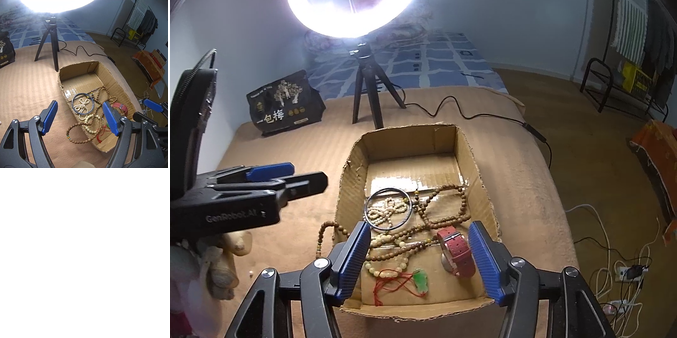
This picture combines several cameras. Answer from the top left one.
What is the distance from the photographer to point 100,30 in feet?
5.190

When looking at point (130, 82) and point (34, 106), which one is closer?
point (34, 106)

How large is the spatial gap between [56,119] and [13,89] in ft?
0.619

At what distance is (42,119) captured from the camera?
0.226ft

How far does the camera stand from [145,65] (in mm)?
1134

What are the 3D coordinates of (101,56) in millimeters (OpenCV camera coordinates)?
(101, -157, 437)

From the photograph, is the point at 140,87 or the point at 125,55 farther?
the point at 125,55

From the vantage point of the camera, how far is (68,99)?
23.7cm

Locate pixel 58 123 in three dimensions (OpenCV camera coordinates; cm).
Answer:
(-7.1, 11.1, 19.5)

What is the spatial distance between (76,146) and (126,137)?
0.186 metres

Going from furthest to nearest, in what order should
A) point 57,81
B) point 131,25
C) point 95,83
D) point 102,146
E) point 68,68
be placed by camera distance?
point 131,25, point 95,83, point 57,81, point 68,68, point 102,146

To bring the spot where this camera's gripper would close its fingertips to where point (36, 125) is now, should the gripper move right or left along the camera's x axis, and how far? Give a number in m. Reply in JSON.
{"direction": "left", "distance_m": 0.038}

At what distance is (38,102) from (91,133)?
0.592 ft

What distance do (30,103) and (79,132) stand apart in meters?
0.171

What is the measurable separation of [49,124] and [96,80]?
0.847 feet

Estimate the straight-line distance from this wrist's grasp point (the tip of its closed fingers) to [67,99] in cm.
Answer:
5.6

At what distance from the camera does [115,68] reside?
16.58 inches

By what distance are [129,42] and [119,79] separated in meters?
2.539

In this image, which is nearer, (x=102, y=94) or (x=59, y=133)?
(x=59, y=133)

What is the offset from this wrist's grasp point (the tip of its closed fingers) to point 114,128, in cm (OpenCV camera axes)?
(4.0, 1.6, -6.1)

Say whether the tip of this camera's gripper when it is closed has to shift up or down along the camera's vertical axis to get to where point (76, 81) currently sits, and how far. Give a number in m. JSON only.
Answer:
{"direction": "up", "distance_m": 0.039}

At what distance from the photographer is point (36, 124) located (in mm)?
62

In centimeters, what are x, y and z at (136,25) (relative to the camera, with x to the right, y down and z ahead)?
(127.0, -135.2, 117.6)

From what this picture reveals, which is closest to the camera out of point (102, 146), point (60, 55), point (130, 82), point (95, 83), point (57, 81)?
point (102, 146)

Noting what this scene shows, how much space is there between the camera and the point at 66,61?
0.336 metres

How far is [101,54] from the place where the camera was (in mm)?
455

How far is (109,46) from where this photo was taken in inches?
53.03
